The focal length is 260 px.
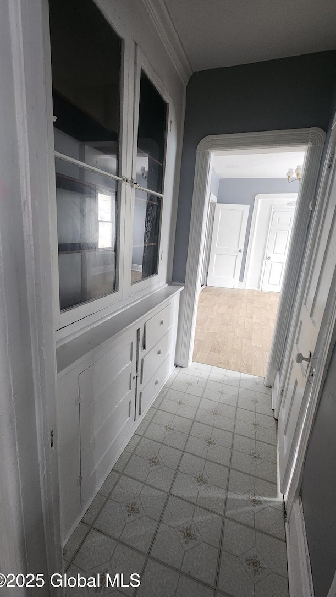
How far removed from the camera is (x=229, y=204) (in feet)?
19.8

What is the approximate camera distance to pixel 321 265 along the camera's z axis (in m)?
1.41

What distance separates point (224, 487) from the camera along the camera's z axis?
1.51 meters

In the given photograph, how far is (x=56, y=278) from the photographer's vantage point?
3.57ft

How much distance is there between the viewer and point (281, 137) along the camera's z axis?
6.54 ft

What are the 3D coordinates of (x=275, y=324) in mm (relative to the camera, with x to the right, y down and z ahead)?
(987, 240, 2396)

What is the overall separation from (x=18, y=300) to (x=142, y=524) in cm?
134

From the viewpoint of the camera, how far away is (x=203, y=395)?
2.31 m

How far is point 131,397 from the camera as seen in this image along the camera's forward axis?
1.71 metres

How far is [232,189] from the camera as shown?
6.02m

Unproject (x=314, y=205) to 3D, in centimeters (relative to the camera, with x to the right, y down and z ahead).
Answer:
(108, -69, 193)

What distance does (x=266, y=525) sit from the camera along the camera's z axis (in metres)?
1.34

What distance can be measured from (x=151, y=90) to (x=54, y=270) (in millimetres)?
1452

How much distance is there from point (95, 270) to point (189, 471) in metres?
1.32

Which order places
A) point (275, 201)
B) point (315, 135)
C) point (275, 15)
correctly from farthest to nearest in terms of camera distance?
point (275, 201) > point (315, 135) > point (275, 15)

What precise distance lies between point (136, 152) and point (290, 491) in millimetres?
2072

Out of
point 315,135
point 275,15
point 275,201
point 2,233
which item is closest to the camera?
point 2,233

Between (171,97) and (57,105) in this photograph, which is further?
(171,97)

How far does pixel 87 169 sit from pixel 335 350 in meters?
1.34

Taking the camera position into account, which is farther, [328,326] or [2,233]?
[328,326]

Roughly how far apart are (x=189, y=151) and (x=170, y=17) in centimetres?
83

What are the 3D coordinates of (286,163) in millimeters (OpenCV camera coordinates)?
(2121, -2409, 4646)

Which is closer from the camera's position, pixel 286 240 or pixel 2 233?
pixel 2 233
